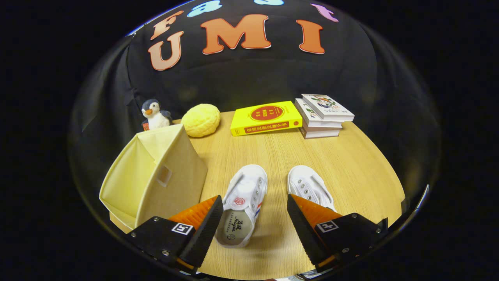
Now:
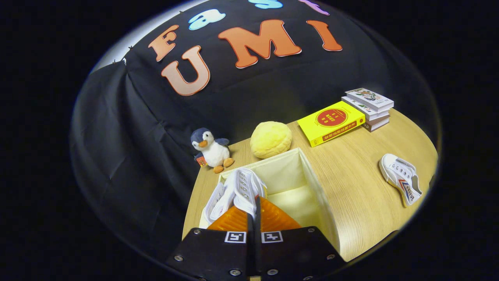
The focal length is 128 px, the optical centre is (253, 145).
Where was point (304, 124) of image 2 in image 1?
[238, 114]
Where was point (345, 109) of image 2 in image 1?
[285, 109]
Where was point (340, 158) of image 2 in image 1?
[249, 153]
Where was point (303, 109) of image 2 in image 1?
[252, 101]
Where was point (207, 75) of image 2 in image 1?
[178, 56]
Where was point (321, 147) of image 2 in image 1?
[241, 138]
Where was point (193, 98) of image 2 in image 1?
[163, 73]
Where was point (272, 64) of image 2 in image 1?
[235, 55]
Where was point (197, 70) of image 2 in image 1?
[172, 51]
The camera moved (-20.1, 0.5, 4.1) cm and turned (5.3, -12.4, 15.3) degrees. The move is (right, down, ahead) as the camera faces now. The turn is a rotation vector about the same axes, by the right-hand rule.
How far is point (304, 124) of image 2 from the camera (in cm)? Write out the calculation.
In image 1: (238, 114)
Lens distortion: too large to triangulate
Depth ≈ 51.5 cm
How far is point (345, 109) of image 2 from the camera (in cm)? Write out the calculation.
In image 1: (285, 109)
Lens distortion: too large to triangulate
Depth ≈ 43.0 cm
